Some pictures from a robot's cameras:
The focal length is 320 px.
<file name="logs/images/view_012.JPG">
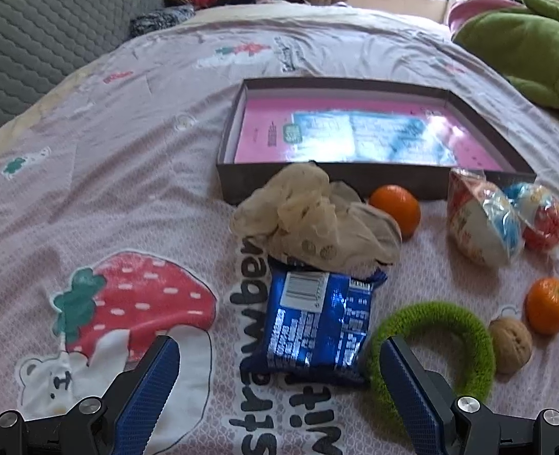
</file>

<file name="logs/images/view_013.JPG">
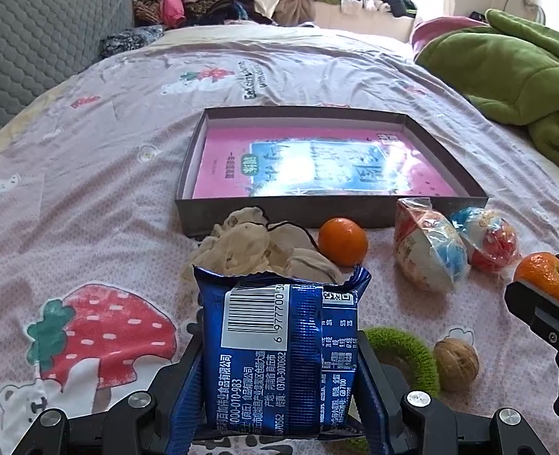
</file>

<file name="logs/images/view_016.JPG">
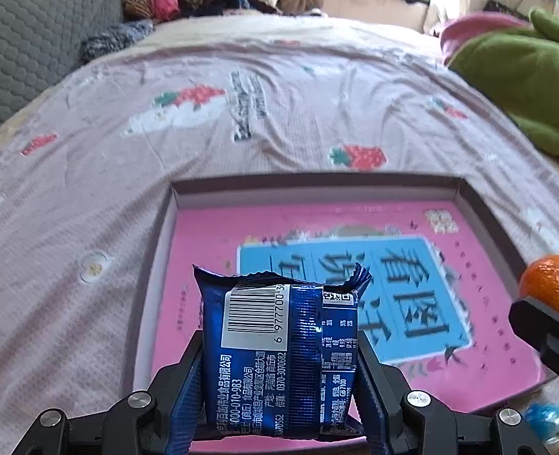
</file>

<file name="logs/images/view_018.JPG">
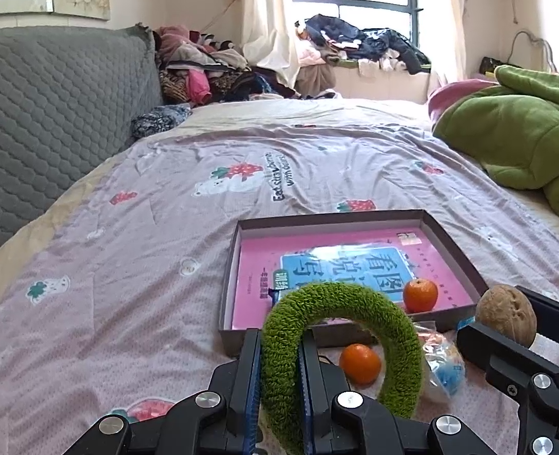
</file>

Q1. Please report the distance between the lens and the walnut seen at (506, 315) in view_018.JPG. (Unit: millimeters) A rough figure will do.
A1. 103mm.

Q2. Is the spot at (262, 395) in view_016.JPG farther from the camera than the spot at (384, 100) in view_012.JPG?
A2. No.

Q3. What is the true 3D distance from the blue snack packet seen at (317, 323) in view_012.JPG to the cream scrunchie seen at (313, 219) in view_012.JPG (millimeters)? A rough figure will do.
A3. 54mm.

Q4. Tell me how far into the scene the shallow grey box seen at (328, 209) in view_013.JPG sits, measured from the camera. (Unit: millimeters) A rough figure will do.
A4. 260mm.

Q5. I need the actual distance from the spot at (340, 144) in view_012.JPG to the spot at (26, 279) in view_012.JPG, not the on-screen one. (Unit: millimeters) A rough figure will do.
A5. 311mm.

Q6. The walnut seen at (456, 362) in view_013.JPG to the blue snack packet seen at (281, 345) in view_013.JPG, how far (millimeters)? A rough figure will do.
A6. 128mm.

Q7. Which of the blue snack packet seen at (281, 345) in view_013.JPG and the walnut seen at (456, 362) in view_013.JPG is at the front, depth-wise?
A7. The blue snack packet.

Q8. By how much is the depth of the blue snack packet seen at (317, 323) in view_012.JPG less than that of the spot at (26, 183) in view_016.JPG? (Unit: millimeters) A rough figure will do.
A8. 172mm.

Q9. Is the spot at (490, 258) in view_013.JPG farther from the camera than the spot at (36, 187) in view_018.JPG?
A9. No.

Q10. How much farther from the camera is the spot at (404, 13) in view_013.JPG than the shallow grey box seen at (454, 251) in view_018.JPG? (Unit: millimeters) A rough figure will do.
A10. 1894mm.

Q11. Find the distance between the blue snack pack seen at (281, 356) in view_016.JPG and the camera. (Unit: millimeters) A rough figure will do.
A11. 93mm.

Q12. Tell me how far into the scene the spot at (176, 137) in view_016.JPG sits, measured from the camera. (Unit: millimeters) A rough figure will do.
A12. 383mm.

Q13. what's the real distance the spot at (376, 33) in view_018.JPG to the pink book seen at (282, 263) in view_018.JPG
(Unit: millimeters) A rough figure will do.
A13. 3114mm.

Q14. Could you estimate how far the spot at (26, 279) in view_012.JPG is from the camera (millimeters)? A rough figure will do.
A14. 185mm.

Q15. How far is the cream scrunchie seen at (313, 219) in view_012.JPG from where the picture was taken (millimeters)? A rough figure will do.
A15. 168mm.

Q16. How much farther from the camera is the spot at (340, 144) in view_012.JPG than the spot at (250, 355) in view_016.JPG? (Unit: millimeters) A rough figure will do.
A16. 218mm.

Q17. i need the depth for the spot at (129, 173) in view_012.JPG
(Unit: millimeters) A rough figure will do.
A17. 283mm.

